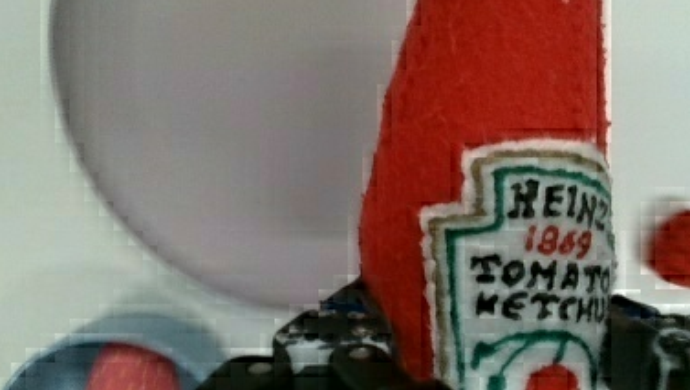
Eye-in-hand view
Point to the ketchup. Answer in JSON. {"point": [489, 154]}
